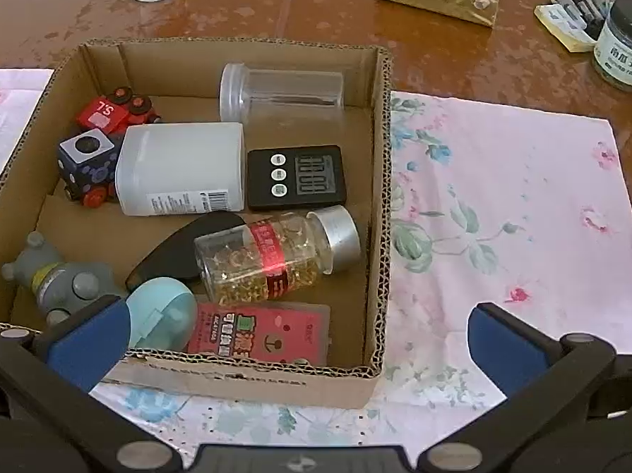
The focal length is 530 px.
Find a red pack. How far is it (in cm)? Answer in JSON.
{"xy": [259, 329], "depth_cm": 30.5}
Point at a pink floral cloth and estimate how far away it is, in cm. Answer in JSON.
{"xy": [517, 206], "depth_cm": 38.3}
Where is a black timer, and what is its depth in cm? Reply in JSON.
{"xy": [295, 178], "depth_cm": 37.1}
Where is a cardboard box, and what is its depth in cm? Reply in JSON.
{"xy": [381, 192], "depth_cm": 30.2}
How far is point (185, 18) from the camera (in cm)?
52.7
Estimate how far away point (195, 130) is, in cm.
35.6
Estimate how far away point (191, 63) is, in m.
0.408
